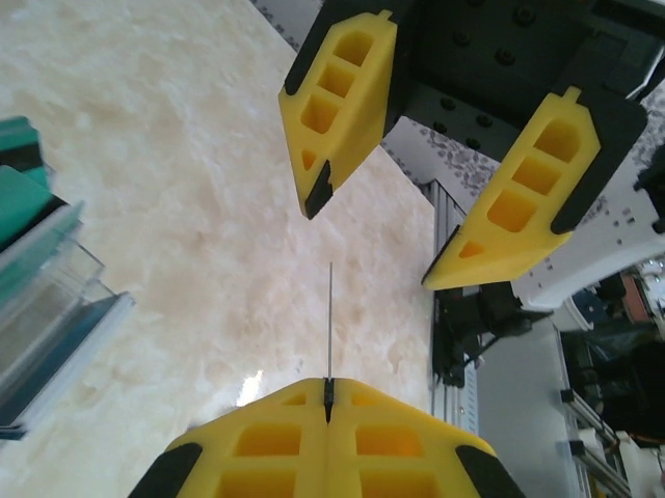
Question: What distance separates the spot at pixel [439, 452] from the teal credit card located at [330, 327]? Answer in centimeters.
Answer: Approx. 38.0 centimeters.

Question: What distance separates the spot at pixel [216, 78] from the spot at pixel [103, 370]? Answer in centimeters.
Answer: Approx. 33.6 centimeters.

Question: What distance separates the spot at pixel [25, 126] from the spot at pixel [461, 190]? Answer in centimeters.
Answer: Approx. 78.3 centimeters.

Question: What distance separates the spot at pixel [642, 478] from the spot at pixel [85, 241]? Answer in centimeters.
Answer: Approx. 122.0 centimeters.

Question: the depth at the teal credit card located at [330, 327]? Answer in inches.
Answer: Approx. 17.2 inches.

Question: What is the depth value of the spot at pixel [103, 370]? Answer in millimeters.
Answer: Approx. 271 millimeters.

